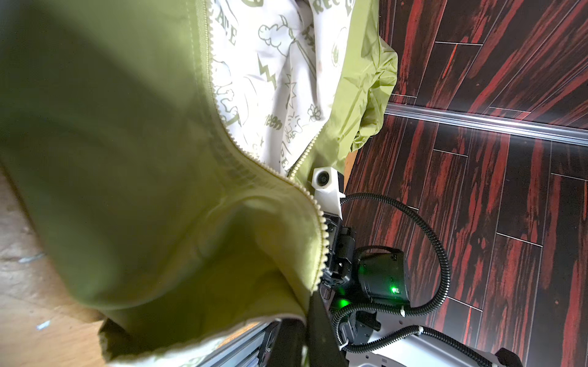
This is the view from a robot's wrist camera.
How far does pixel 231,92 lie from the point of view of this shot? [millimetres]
158 mm.
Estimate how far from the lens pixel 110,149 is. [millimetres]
108 mm.
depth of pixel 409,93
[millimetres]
764 mm.
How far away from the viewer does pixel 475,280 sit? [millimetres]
634 mm.
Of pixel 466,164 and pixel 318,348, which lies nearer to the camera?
Pixel 318,348.
